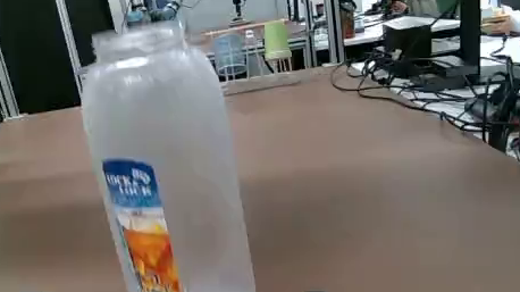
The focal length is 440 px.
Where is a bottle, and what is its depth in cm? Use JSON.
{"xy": [153, 109], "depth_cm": 25.1}
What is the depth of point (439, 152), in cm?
61.8
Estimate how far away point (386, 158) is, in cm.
63.6
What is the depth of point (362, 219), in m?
0.484
